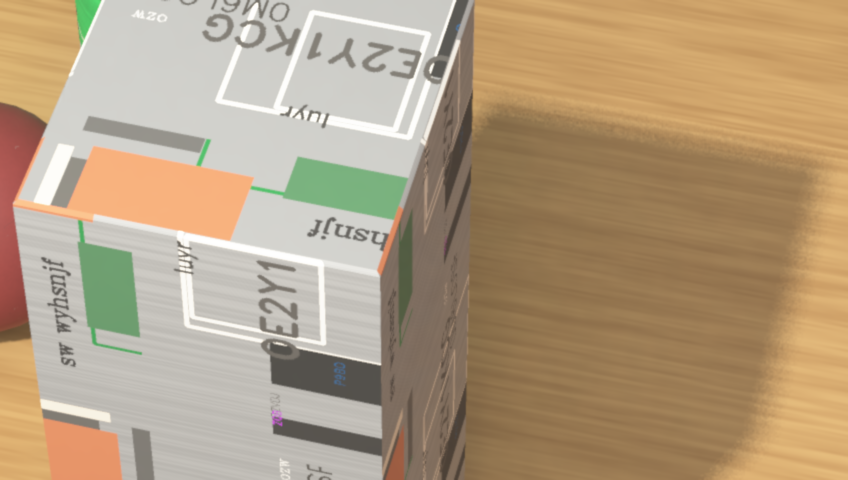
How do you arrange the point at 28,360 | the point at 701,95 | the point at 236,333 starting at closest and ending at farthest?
the point at 236,333 < the point at 28,360 < the point at 701,95

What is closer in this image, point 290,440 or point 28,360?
point 290,440

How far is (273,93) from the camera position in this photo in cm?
61.9

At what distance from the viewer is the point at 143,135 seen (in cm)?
61.2

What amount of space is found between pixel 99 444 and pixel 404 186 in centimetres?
9.3

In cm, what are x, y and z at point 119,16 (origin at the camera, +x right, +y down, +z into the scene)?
(-5.8, -4.2, 63.2)

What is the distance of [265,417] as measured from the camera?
63.3 centimetres

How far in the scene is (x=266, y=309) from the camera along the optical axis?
1.993ft

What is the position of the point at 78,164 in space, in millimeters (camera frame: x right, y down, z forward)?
(-63, -14, 608)

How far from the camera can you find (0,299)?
30.90 inches

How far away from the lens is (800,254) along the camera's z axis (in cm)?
83.4

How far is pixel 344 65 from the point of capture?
0.624 metres

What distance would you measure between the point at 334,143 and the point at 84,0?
236 mm

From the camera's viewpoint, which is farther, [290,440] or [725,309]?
[725,309]

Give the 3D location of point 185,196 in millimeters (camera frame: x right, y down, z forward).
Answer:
(-43, -8, 603)

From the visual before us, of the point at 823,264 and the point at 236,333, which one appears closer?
the point at 236,333

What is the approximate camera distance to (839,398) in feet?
2.640

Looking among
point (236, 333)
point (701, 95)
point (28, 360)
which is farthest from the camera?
point (701, 95)

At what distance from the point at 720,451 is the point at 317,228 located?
22.2 centimetres

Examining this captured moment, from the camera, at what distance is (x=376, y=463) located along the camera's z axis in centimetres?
63.5

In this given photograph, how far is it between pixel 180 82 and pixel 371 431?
2.94 inches

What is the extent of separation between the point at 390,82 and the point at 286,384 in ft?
0.196
